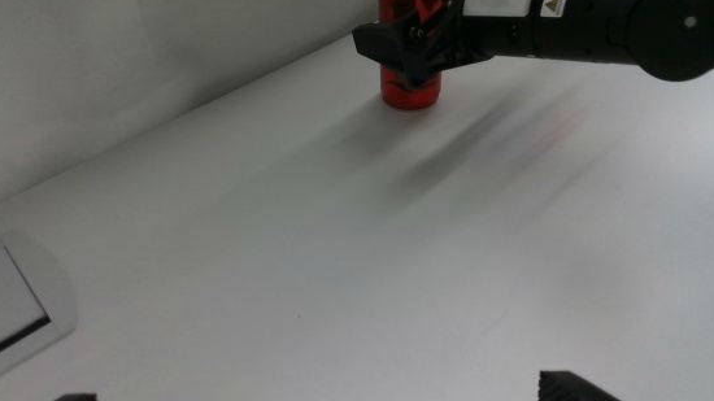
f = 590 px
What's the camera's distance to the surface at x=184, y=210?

Its depth is about 44.6cm.

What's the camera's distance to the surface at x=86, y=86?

Its depth is about 47.4cm.

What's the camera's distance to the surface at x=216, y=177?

Its depth is about 46.4cm.

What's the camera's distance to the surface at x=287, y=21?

Its depth is about 58.1cm.

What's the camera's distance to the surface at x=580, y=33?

Its depth is about 36.0cm.

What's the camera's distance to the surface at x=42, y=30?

Its depth is about 42.4cm.

